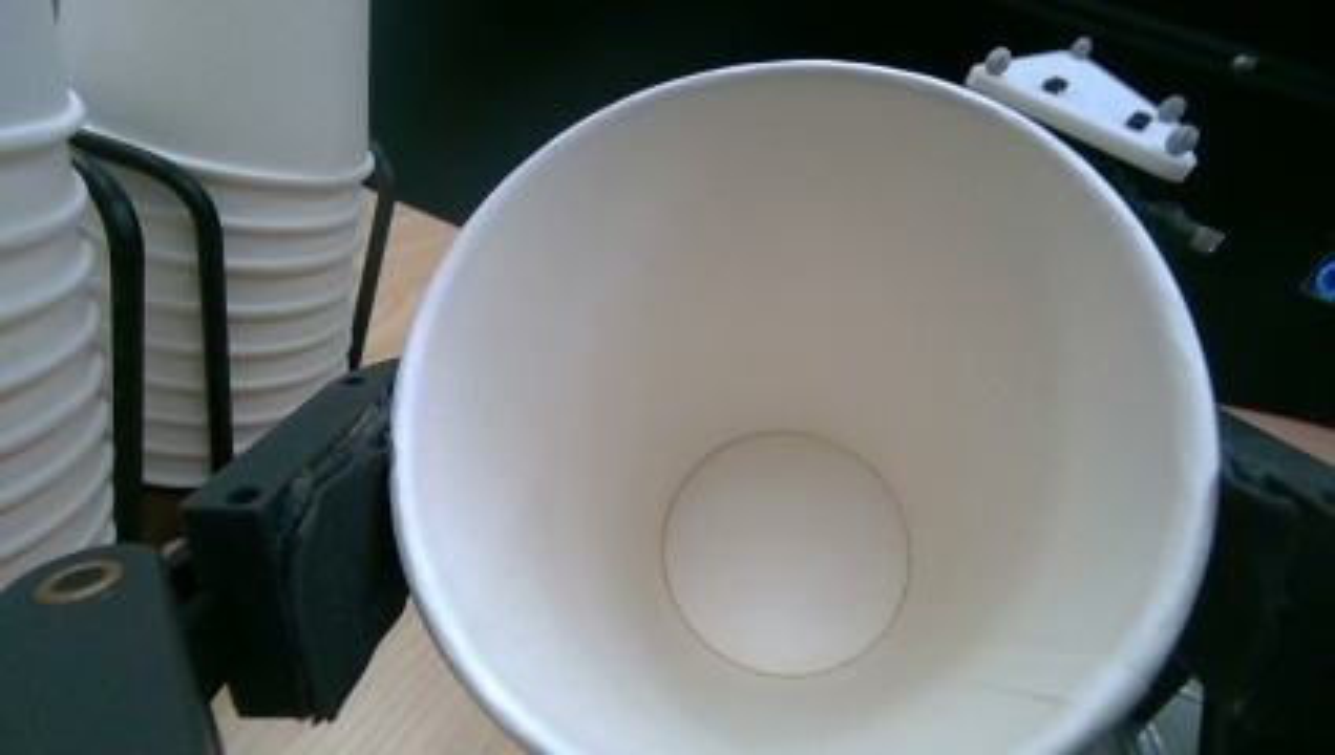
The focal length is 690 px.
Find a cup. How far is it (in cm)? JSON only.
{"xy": [788, 391], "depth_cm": 11.9}
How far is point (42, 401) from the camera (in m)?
0.146
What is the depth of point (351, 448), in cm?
7.4
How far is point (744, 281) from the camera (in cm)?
10.2
